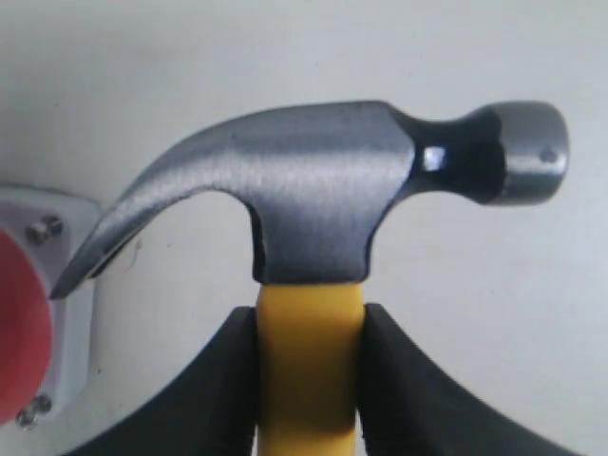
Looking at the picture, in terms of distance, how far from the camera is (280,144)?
0.277ft

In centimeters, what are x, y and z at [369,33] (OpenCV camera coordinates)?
(2.4, -6.5, 17.3)

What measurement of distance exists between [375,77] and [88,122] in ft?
0.366

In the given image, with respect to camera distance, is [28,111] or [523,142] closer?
[523,142]

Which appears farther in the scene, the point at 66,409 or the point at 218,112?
the point at 66,409

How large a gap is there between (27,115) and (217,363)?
147 millimetres

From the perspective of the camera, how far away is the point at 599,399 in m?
0.200

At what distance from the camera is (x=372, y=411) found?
0.322ft

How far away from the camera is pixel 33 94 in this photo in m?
0.181

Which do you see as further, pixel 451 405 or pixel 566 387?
pixel 566 387

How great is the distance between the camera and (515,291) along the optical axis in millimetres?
191

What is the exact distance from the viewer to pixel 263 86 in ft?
0.585

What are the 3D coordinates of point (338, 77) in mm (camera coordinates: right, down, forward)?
(14, -50, 177)

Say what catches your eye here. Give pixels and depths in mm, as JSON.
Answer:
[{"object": "red button", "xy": [18, 324], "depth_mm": 146}]

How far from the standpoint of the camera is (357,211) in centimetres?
8.8

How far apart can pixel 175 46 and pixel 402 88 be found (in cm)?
8.6

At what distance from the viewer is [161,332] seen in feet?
0.656

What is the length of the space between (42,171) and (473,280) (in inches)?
7.00
